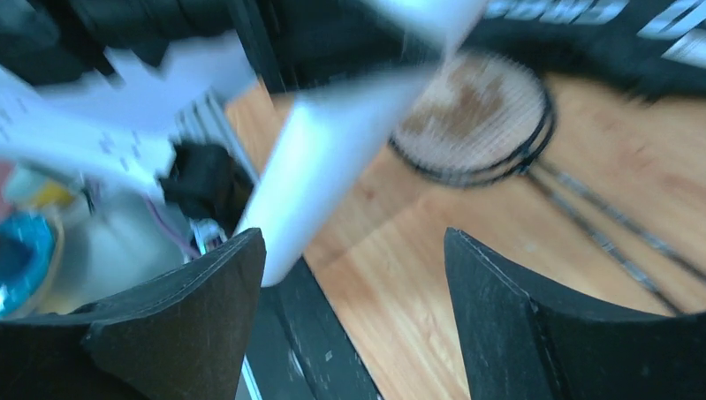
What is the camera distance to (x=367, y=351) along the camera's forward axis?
0.407 m

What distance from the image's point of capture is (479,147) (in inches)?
17.99

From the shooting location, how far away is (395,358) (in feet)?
1.291

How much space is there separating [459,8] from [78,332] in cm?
18.6

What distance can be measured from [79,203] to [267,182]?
0.636 metres

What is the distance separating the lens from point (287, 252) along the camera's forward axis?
330 millimetres

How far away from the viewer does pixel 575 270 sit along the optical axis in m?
0.368

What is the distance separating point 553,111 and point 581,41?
9.1 centimetres

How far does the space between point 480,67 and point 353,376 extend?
41.7 cm

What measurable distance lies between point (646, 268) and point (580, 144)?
0.147 meters

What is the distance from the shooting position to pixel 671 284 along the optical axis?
1.096 feet

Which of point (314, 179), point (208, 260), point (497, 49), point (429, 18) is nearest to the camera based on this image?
point (208, 260)

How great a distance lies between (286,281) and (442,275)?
0.634 ft

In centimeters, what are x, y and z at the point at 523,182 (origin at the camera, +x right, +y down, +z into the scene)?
(19.2, -2.0, 42.5)

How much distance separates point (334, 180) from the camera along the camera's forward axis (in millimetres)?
263

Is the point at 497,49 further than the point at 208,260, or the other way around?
the point at 497,49

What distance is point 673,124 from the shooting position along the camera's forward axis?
1.287 ft

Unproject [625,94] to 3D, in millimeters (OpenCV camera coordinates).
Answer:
(300, -117, 412)

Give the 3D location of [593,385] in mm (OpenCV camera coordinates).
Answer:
(38, 29, 60)

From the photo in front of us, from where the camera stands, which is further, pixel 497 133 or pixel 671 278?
pixel 497 133

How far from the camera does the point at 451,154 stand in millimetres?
467

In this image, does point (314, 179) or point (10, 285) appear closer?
point (314, 179)

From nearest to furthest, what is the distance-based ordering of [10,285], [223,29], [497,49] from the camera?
[223,29] < [497,49] < [10,285]
